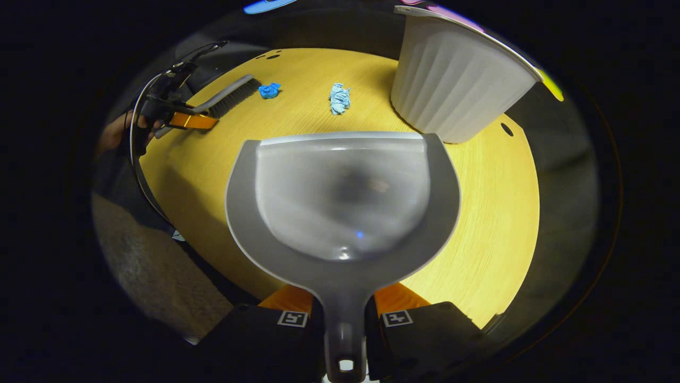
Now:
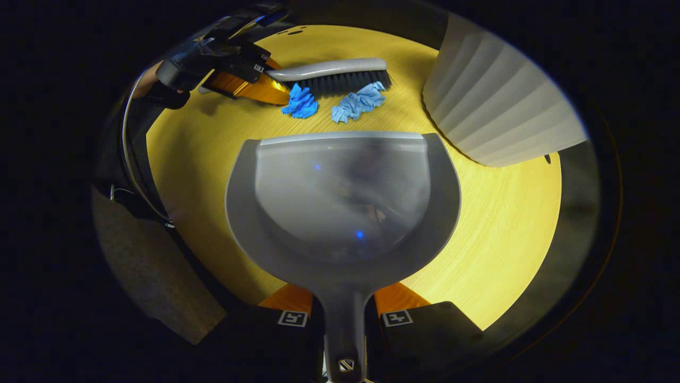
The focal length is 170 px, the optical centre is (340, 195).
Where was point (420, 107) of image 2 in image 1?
[391, 110]
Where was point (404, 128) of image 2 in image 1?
[381, 126]
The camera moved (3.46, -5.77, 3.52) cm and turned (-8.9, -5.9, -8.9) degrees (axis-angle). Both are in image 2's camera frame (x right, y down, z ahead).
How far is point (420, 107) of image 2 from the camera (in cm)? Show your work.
In image 1: (391, 110)
Lens distortion: too large to triangulate
Depth by eye ≈ 19.1 cm
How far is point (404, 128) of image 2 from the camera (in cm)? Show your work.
In image 1: (381, 126)
Lens distortion: too large to triangulate
Depth by eye ≈ 18.7 cm
